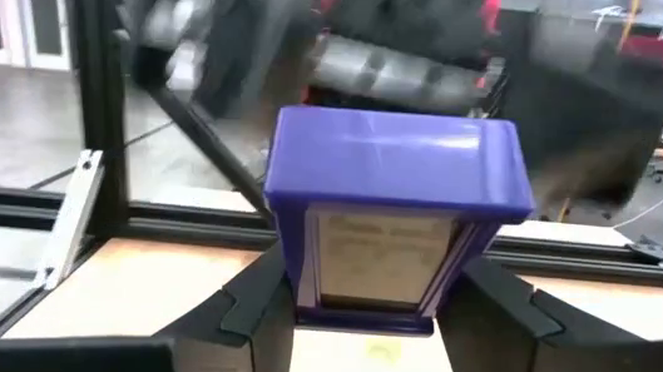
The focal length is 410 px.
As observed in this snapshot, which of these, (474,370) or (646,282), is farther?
(646,282)

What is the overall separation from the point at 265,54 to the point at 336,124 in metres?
0.07

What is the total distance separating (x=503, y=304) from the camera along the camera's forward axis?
0.07 metres

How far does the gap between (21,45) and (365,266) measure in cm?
531.9

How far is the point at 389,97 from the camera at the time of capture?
144 mm

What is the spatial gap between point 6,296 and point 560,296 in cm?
55.4

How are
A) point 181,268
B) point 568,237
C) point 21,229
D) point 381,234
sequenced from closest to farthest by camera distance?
point 381,234 → point 181,268 → point 21,229 → point 568,237

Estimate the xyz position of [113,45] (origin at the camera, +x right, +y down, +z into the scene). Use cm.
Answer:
(-22.3, -14.3, 40.9)

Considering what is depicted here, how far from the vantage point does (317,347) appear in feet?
1.11

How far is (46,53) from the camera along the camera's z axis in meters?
4.23

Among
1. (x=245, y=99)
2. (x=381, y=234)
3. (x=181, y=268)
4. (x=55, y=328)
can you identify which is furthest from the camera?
(x=181, y=268)

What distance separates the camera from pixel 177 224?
488 mm

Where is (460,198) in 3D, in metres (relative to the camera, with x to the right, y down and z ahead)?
(0.018, 0.002, 0.057)

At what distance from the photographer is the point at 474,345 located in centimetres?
7.8

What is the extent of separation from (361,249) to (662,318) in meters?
0.51

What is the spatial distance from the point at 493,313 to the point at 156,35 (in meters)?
0.14

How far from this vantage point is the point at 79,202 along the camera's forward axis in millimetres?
414

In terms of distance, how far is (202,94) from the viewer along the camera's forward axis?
0.13 metres

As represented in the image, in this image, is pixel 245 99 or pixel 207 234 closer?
pixel 245 99

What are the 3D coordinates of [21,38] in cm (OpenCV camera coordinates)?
(-316.4, -151.0, 406.1)

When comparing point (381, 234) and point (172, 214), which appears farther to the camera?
point (172, 214)

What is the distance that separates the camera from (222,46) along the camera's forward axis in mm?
122
